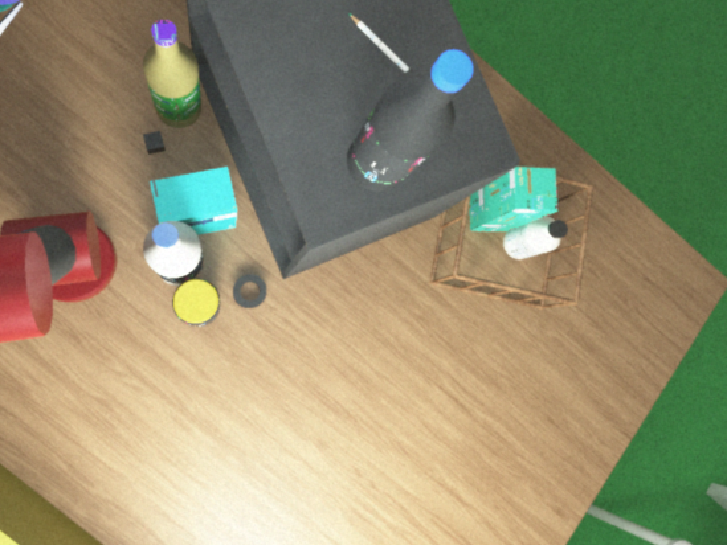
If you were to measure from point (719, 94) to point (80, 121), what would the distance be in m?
2.184

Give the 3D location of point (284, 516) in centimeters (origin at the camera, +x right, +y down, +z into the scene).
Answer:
(-12.6, 39.0, 115.9)

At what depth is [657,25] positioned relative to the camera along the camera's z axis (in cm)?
239.4

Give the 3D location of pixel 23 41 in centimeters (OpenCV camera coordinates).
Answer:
(-56.0, -38.1, 115.4)

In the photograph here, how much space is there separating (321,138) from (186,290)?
0.338m

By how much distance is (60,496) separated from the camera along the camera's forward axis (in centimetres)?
110.1

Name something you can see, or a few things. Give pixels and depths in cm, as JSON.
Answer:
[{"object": "box", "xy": [196, 200], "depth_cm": 101.8}, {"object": "jar", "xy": [196, 302], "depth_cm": 103.1}, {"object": "bottle", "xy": [408, 123], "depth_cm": 63.5}]

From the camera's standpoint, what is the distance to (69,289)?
109.8 centimetres

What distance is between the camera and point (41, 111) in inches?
45.22

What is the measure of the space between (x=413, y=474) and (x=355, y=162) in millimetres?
628

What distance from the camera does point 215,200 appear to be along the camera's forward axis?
102.3 centimetres

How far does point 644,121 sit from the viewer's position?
234.2cm

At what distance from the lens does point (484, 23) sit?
226.3 centimetres

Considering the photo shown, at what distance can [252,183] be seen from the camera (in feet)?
3.913
